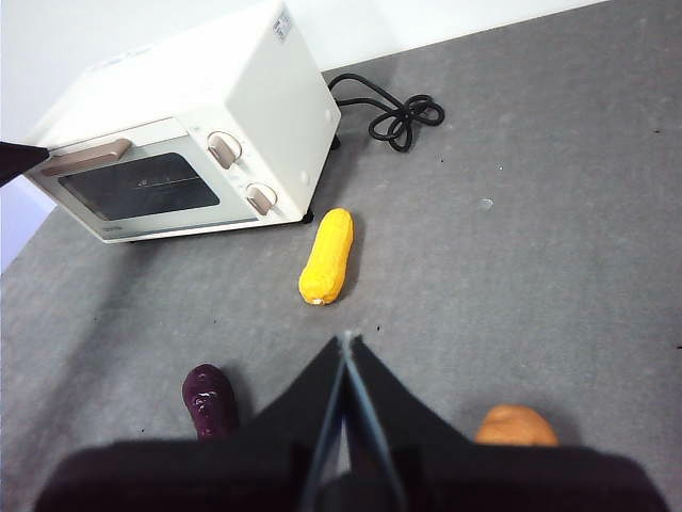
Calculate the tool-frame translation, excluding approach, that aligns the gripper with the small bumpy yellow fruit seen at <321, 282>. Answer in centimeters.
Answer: Left by 2.8 centimeters, then down by 13.4 centimeters.
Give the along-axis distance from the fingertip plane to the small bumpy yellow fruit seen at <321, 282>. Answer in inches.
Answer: 13.3 inches.
